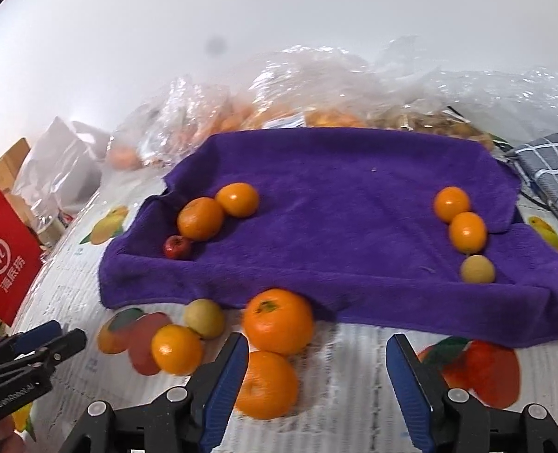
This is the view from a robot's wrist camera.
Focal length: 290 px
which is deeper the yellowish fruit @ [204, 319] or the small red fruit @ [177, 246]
The small red fruit.

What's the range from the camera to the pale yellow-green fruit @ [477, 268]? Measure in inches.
Approx. 6.2 in.

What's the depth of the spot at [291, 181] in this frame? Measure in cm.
Approx. 29.4 cm.

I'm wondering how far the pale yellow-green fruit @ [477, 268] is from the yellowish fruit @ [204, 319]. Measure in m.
Approx. 0.186 m.

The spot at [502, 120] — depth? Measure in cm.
Approx. 27.9 cm.

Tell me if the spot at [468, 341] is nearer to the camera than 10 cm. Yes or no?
No.

